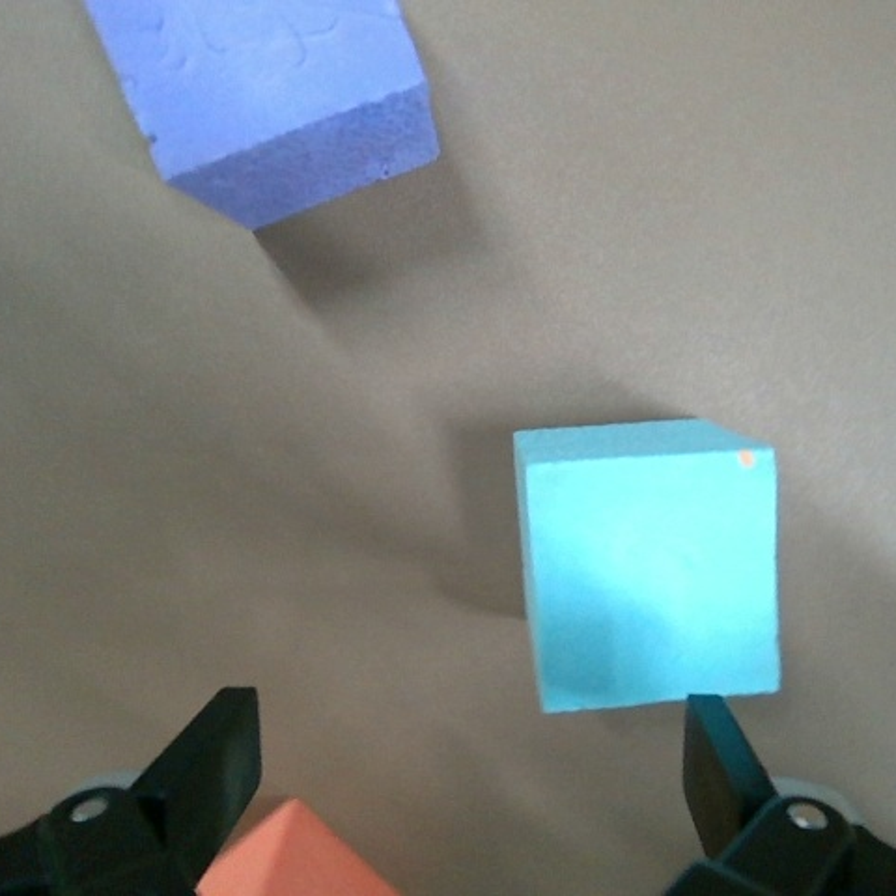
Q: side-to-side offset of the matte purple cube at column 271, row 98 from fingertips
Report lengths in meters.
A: I'd say 0.040 m left.
